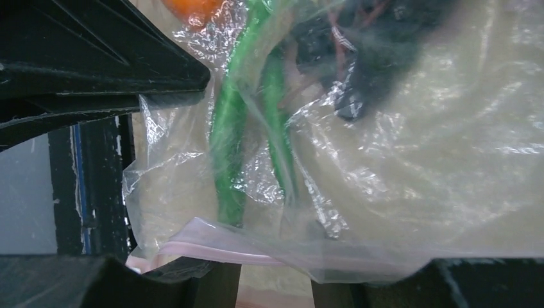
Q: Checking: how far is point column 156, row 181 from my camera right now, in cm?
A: Roughly 22cm from the viewpoint.
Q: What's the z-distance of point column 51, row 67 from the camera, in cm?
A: Approximately 11cm.
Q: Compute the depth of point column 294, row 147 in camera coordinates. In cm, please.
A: The depth is 18cm.
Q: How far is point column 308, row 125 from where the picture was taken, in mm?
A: It's 174mm away.
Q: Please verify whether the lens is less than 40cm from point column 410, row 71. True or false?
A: true
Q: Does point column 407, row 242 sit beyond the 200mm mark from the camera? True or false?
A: false
